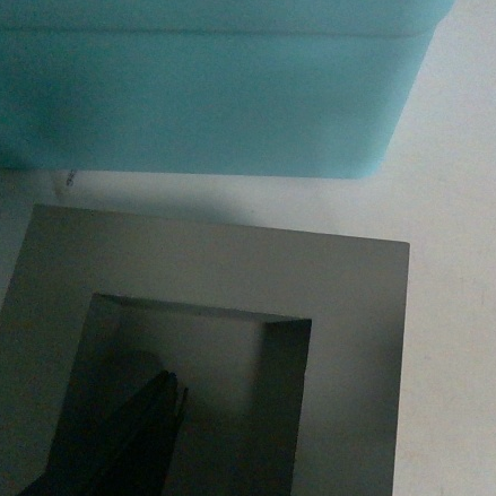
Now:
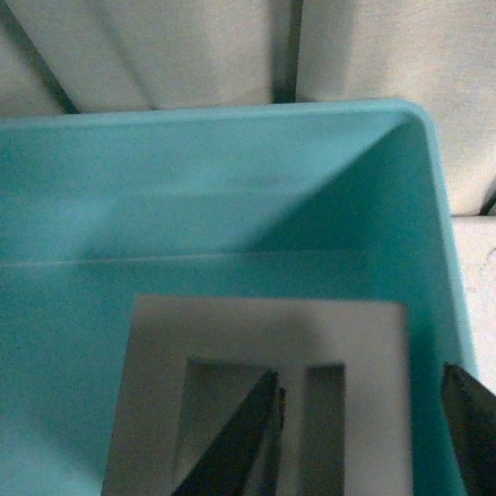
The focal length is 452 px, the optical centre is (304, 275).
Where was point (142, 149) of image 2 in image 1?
out of view
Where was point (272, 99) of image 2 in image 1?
out of view
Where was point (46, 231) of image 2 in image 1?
out of view
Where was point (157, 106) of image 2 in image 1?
out of view
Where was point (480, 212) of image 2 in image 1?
out of view
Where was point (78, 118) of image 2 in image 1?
out of view
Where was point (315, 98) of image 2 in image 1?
out of view
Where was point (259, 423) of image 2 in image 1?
on the gripper
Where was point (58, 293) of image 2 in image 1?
out of view
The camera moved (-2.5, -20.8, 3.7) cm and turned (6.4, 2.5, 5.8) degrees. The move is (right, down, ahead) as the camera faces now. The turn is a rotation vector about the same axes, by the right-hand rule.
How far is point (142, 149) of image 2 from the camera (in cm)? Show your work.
In image 1: out of view, so can't triangulate
Depth by eye ≈ 17.2 cm
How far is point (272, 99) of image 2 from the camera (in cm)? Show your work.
In image 1: out of view, so can't triangulate
Depth by eye ≈ 17.0 cm
